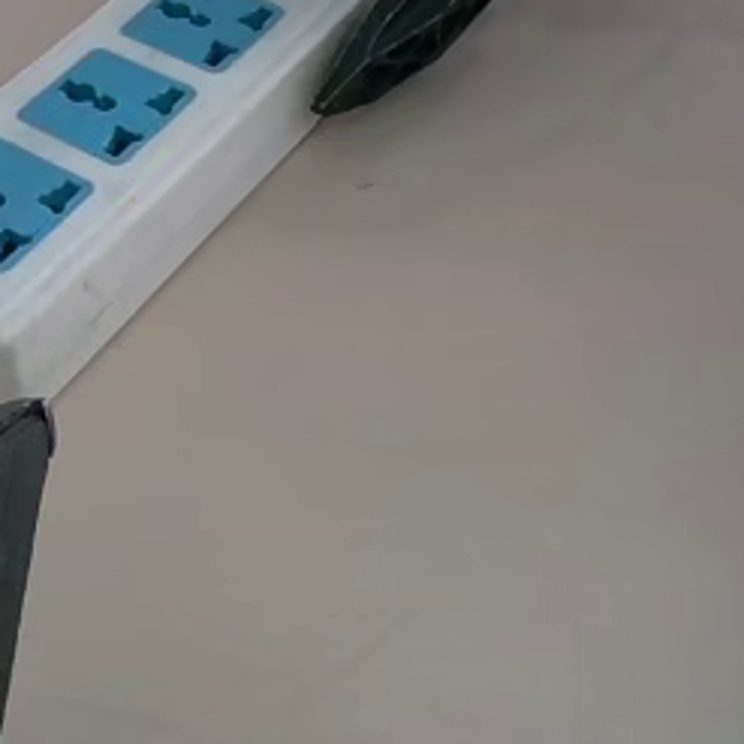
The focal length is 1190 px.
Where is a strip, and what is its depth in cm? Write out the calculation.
Pixel: (103, 125)
Edge pixels: (45, 55), (212, 229)
Apparent size = sqrt((212 - 45)^2 + (229 - 55)^2) = 241 px
True size: about 6.5 cm
Depth = focal length * true size / apparent size = 1190 * 6.5 / 241 = 32.1 cm
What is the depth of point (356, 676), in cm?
23.7
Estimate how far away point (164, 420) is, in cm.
27.5
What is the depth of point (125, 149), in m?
0.297
